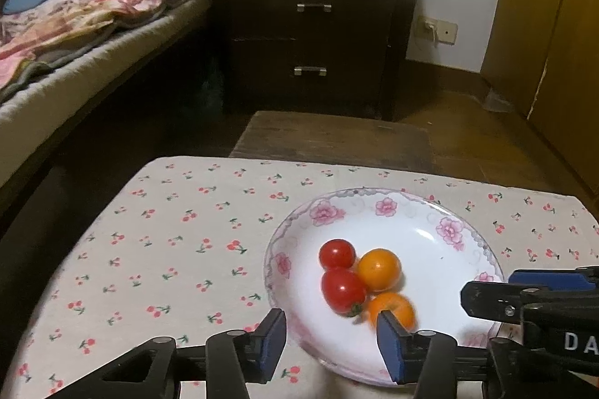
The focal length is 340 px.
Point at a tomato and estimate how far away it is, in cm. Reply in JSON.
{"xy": [346, 292], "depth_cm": 23.7}
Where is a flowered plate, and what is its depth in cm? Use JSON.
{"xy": [441, 253], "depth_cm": 29.5}
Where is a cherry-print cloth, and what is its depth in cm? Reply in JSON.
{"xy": [171, 259], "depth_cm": 27.8}
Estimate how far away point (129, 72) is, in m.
0.43
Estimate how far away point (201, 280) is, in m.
0.27
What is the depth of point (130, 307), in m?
0.24
